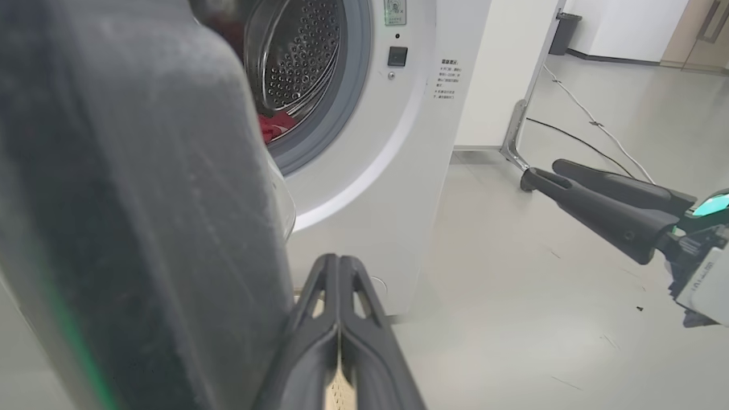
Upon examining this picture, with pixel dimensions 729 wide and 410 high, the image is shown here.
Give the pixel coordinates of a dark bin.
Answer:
(564, 31)

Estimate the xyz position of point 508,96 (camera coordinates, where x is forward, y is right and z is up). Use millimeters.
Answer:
(1202, 429, 325)

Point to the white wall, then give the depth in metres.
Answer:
(522, 0), 1.034 metres

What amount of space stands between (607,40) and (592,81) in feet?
2.333

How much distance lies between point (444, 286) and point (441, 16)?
0.542 meters

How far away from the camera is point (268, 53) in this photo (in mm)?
698

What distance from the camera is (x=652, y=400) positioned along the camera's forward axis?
642 mm

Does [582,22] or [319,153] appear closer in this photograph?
[319,153]

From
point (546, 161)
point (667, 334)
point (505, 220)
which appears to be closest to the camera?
point (667, 334)

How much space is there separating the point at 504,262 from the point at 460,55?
578 millimetres

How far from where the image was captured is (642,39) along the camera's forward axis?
9.648 feet

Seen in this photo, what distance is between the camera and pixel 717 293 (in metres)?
0.165

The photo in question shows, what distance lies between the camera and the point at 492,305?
30.75 inches

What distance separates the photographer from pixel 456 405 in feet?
1.932

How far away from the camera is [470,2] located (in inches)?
16.27

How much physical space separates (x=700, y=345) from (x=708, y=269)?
2.655 feet

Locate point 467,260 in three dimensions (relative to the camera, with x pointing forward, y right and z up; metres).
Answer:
(0.886, 0.225, -0.124)

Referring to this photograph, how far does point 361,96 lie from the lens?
46.2 cm

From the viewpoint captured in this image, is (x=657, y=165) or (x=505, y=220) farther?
(x=657, y=165)
